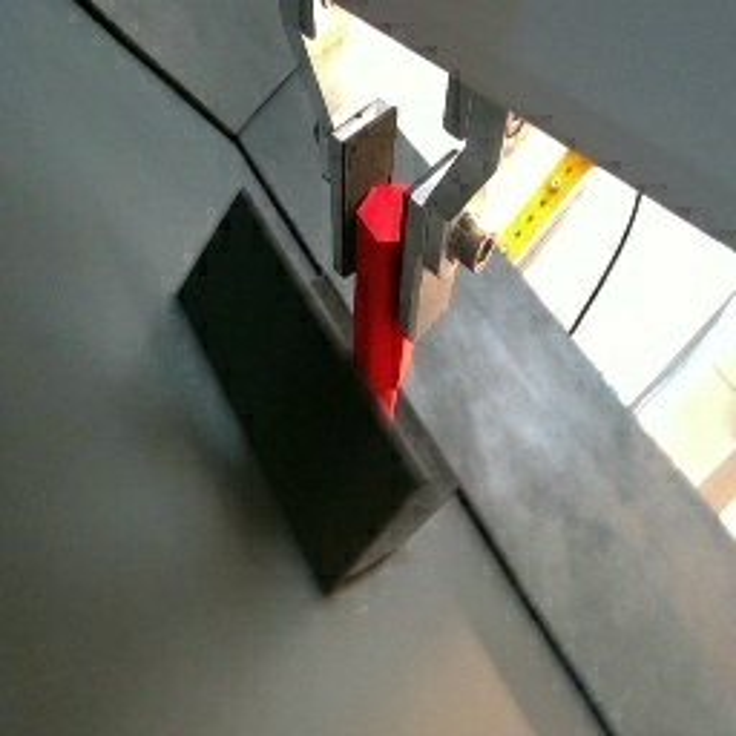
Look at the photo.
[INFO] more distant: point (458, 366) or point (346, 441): point (458, 366)
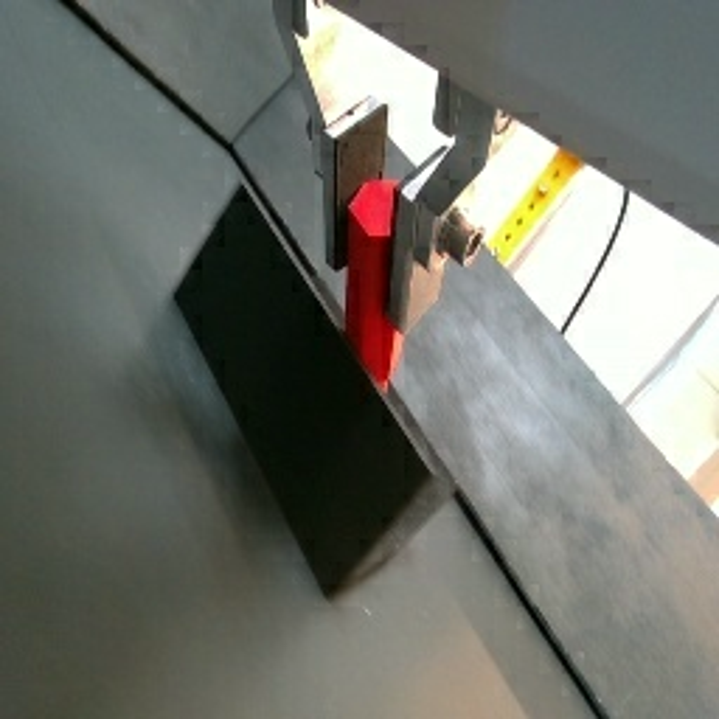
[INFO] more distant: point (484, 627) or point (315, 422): point (484, 627)
